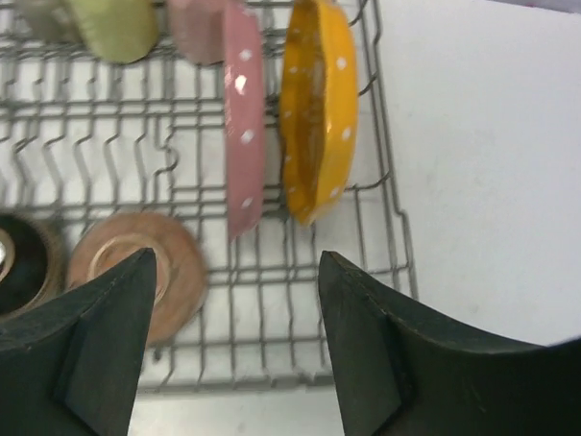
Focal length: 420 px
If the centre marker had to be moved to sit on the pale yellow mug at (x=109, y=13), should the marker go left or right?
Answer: left
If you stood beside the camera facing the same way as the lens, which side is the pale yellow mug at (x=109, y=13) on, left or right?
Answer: left
